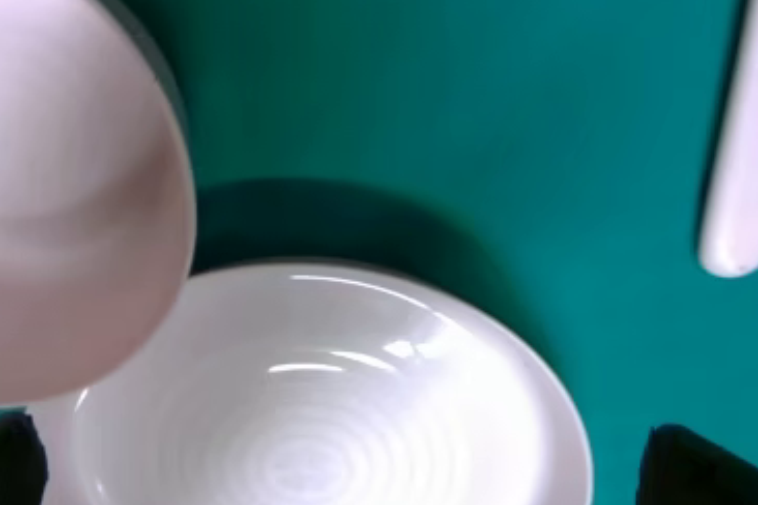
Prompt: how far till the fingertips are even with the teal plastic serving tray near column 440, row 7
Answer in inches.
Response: In the pointing direction, the distance still to close between the jaws and the teal plastic serving tray near column 440, row 7 is 4.4 inches.

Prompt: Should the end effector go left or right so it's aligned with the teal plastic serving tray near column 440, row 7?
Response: Measured against the claw, the teal plastic serving tray near column 440, row 7 lies right.

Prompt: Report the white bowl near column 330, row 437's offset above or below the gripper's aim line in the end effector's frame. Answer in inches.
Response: The up/down move of the end effector in its own frame that lines it up with the white bowl near column 330, row 437 is 3.9 inches down.

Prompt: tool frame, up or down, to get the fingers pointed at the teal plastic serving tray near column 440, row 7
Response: In the end effector's frame, pointing straight at the teal plastic serving tray near column 440, row 7 requires the gripper to move up.

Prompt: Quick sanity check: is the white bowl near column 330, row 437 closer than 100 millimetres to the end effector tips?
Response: No

